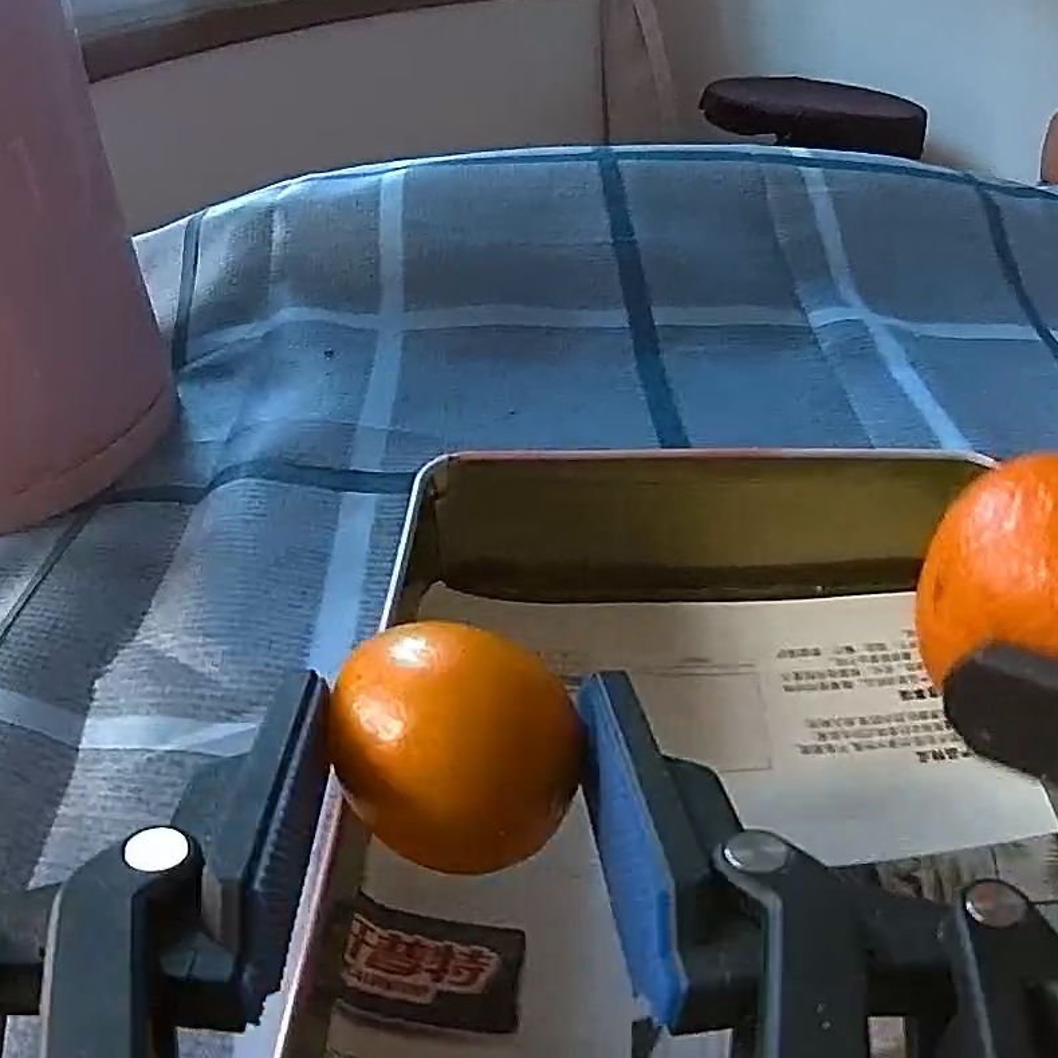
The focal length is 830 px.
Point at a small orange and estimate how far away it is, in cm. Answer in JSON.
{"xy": [456, 765], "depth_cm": 10.0}
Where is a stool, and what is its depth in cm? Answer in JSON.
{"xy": [813, 111], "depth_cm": 175.2}
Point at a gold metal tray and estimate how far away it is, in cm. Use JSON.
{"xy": [708, 488], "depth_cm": 19.8}
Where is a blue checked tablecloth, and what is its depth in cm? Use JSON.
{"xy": [640, 309], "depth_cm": 33.8}
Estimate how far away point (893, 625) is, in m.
0.194
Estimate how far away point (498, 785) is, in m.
0.100
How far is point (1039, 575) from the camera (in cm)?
8.5
